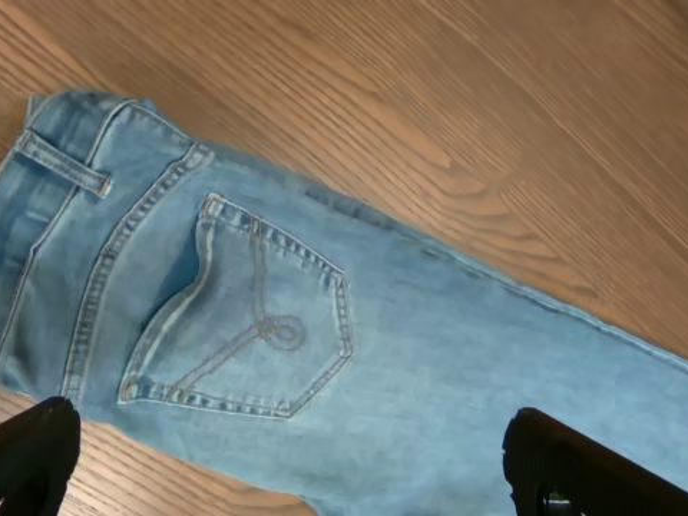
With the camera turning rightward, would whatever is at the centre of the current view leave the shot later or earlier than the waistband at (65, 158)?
later
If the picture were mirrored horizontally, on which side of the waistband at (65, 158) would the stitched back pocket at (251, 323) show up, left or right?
left
